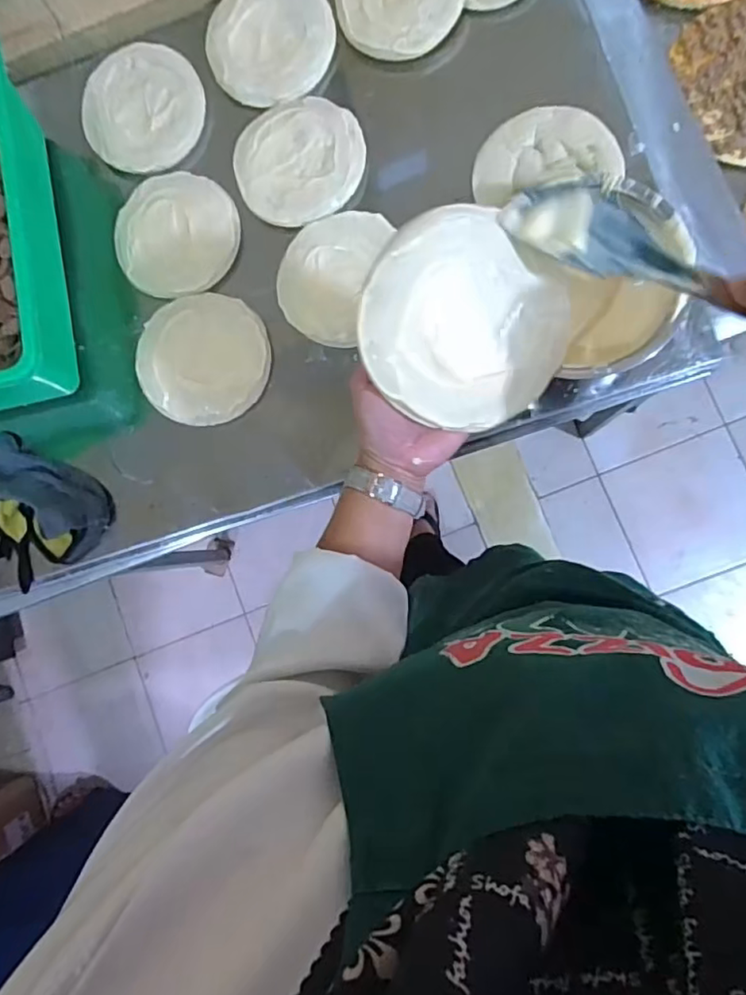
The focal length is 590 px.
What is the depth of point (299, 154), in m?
0.670
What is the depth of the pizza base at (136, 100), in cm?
71.0
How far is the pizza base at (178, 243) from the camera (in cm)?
67.8
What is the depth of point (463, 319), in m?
0.398
